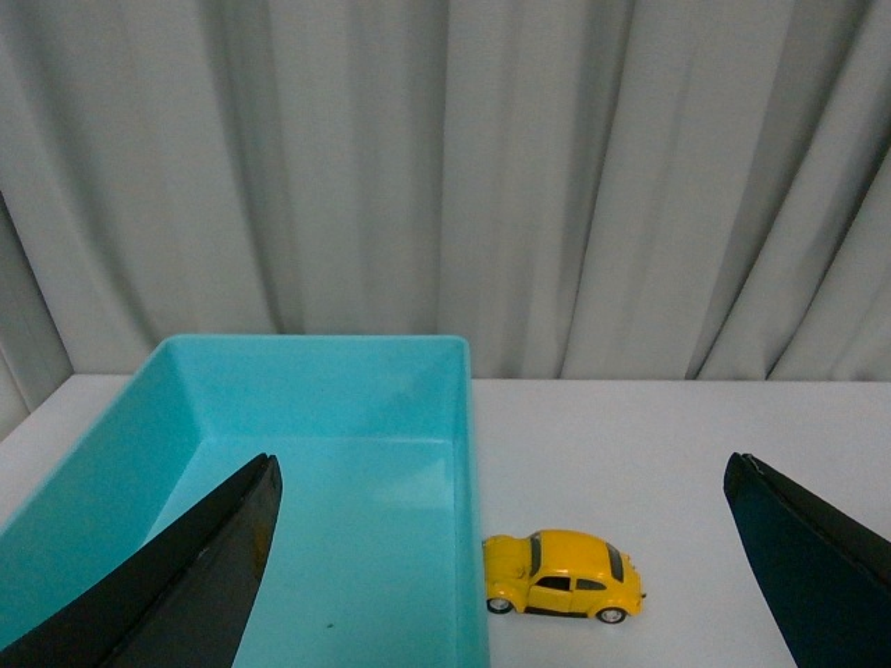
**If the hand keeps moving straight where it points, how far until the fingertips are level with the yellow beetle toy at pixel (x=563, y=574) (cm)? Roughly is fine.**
14

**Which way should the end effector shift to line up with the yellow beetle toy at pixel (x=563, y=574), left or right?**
right

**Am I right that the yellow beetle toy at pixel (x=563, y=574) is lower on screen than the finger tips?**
yes

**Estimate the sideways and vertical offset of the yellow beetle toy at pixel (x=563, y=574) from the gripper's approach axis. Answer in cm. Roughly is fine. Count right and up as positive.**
[6, -22]

